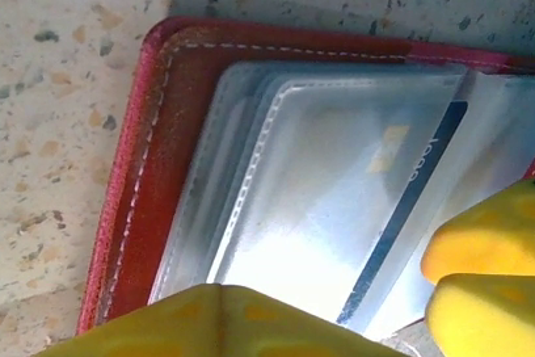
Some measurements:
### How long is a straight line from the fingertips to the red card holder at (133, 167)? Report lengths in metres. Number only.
0.035

